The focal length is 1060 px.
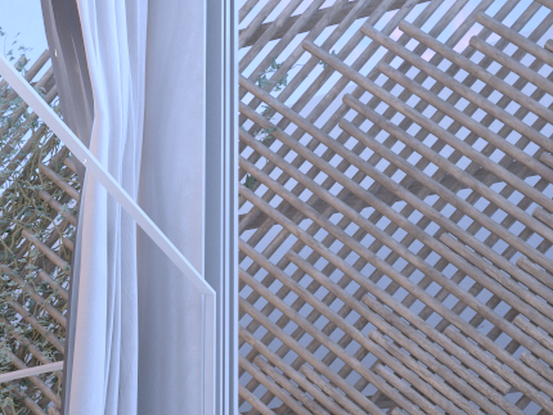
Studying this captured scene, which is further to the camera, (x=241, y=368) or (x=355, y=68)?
(x=355, y=68)

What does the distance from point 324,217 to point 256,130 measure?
528 millimetres

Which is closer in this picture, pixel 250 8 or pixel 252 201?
pixel 252 201

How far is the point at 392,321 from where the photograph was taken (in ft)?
12.5

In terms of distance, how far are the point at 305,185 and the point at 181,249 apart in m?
2.22

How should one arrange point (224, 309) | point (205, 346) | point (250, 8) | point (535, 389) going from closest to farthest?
point (205, 346), point (224, 309), point (535, 389), point (250, 8)

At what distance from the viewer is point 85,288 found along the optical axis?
1774 millimetres

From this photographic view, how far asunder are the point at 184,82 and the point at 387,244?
1.92 m

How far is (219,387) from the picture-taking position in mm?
1913

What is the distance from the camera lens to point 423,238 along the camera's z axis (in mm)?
3936

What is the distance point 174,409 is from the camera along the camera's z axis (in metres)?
1.83

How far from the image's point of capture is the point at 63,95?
7.45 ft

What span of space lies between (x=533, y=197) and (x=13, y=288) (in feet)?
6.49

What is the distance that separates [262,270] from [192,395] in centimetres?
377

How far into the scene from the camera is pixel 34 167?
463 centimetres

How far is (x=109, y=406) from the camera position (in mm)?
1741

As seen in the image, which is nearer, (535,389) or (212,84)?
(212,84)

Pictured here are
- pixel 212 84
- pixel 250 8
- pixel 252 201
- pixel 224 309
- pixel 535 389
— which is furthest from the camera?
pixel 250 8

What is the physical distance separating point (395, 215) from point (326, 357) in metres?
0.53

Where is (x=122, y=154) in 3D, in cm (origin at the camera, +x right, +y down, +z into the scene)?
(-27, -9, 203)

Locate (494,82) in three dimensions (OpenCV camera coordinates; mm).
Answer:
(734, -375, 4169)

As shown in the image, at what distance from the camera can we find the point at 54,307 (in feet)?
14.1

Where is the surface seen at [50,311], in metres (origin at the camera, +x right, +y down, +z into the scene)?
(-0.86, 0.36, 4.21)
